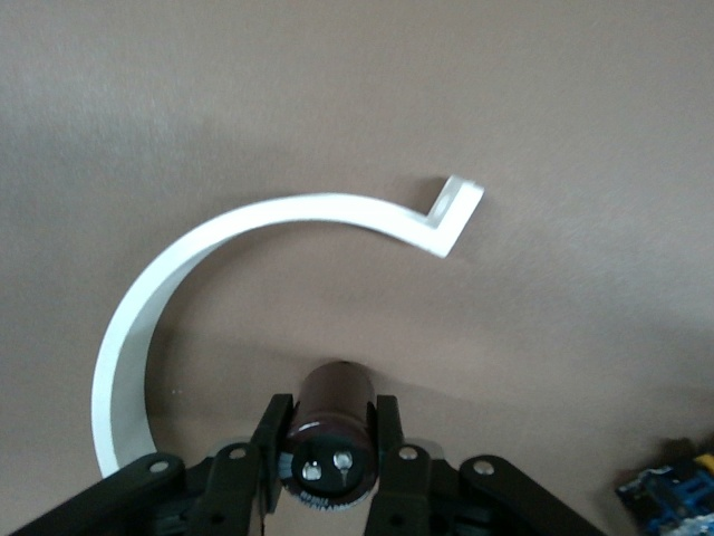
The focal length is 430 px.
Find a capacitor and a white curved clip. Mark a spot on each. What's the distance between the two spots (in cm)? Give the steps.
Capacitor: pixel (330, 430), depth: about 12.5 cm
White curved clip: pixel (221, 238), depth: about 13.6 cm
Gap across the image: about 6.6 cm
Depth gap = 13.6 - 12.5 = 1.1 cm
Straight-line distance = sqrt(gap across the image^2 + depth gap^2) = sqrt(6.6^2 + 1.1^2) = 6.7 cm
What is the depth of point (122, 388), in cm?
15.0
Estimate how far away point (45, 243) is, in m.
0.159
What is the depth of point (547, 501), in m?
0.097
